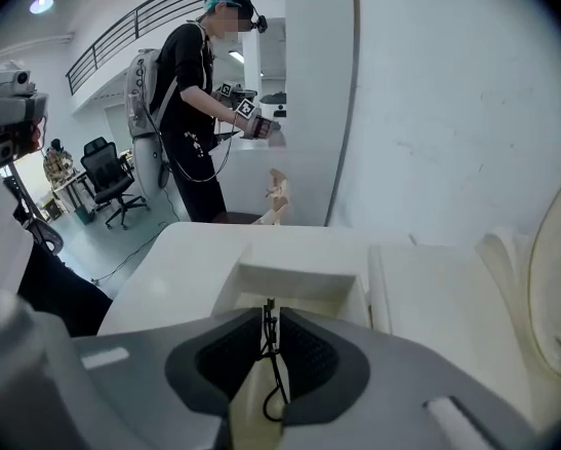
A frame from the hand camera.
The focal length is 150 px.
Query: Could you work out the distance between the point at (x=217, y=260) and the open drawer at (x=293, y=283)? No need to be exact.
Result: 129 millimetres.
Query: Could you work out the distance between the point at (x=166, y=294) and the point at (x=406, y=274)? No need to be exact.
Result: 258 millimetres.
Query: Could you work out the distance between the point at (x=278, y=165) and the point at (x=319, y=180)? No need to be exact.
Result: 211 millimetres.
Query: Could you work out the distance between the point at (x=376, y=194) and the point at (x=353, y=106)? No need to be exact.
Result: 406 millimetres.
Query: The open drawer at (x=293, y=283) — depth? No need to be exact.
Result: 129 millimetres.
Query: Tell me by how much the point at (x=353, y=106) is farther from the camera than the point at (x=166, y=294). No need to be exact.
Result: 348 millimetres.
